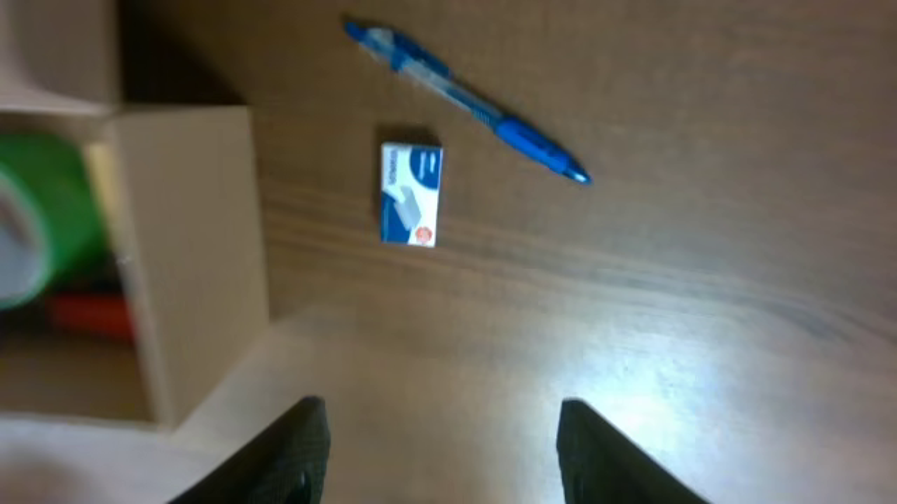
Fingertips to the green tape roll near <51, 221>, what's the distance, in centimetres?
About 24.4 centimetres straight-line.
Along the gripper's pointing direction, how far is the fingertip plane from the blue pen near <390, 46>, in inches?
About 6.7 inches along the axis.
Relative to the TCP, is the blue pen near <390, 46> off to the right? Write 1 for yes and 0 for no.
0
